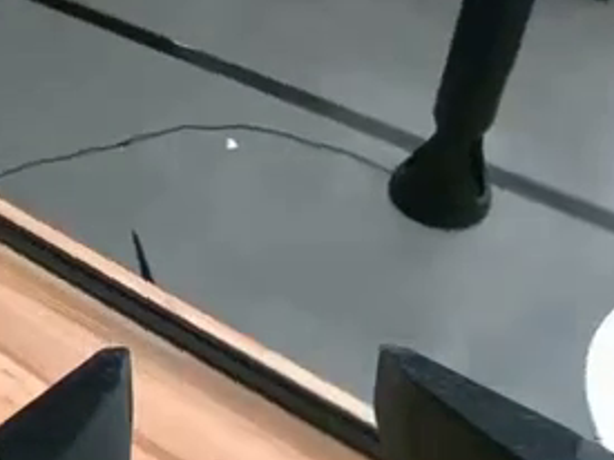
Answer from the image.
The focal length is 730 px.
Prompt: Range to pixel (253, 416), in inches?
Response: approximately 24 inches

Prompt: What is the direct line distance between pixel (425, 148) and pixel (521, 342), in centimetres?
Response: approximately 55 centimetres

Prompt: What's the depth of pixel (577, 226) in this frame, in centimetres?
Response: approximately 201 centimetres

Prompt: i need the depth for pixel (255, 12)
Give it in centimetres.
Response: approximately 261 centimetres

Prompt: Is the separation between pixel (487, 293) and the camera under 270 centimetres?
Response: yes

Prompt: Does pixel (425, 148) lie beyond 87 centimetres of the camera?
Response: yes

